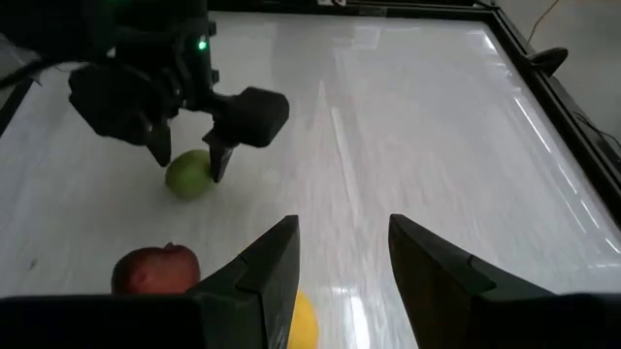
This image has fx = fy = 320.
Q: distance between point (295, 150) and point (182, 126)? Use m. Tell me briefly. Somewhere around 0.148 m.
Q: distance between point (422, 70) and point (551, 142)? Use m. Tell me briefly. I'd say 0.216 m.
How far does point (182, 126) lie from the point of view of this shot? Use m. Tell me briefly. I'd say 0.404 m.
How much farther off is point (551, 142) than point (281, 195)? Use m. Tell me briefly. by 0.086 m
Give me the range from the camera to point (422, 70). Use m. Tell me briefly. 0.515 m, roughly.
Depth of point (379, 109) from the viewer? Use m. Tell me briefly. 0.455 m.
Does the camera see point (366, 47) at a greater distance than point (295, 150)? Yes
